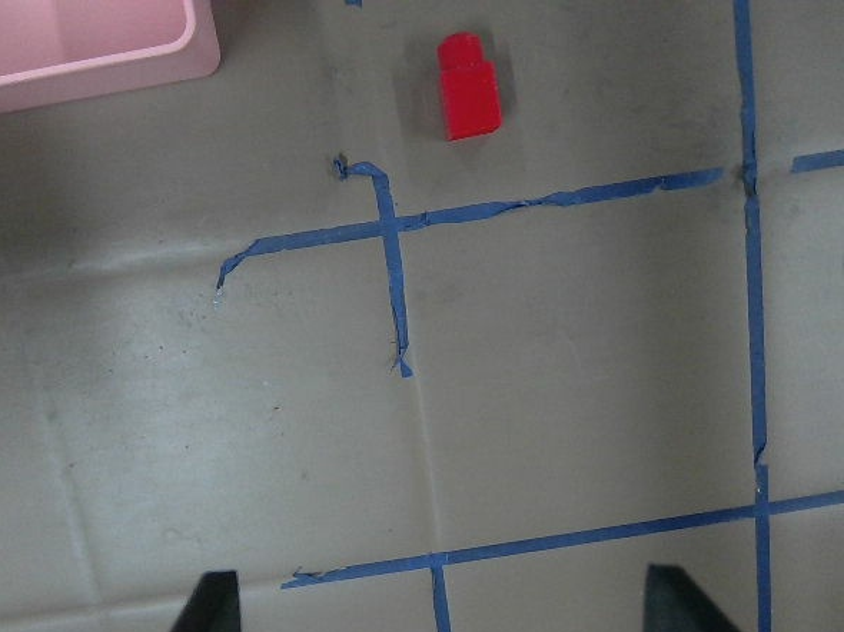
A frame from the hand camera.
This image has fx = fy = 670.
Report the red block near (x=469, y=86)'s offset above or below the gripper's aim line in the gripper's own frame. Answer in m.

Up 0.181 m.

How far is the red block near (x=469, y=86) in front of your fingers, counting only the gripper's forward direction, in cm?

25.0 cm.

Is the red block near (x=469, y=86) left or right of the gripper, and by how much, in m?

Right 0.034 m.

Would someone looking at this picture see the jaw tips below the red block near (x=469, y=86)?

Yes.

